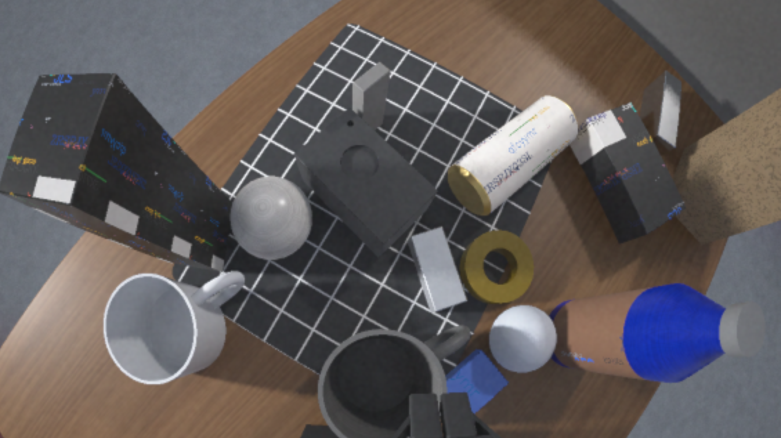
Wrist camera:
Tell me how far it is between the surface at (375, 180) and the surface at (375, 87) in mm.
71
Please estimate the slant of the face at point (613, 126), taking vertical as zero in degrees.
90
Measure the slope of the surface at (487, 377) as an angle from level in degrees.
0
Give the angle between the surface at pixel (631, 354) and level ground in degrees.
90
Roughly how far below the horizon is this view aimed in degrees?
75
